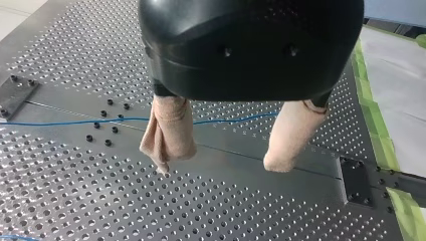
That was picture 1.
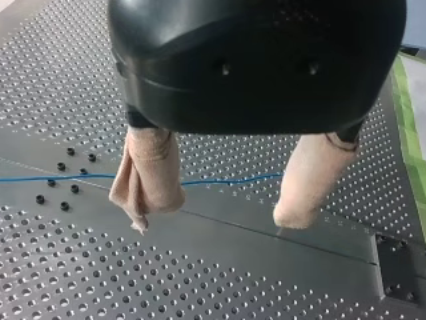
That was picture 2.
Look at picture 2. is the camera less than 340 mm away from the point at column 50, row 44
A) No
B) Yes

A)

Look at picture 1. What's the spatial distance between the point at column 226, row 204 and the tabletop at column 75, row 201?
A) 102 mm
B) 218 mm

B)

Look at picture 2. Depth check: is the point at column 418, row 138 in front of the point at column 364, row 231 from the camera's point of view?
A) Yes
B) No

B)

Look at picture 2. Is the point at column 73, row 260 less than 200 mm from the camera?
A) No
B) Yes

A)

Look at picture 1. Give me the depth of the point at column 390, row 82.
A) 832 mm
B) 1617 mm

A)

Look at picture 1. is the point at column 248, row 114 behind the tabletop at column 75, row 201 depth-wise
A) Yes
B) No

A)

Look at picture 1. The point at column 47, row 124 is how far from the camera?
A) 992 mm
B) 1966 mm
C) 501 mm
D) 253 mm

C)

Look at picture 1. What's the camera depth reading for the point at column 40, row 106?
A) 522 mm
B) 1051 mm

A)

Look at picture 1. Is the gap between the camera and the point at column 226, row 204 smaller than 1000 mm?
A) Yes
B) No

A)

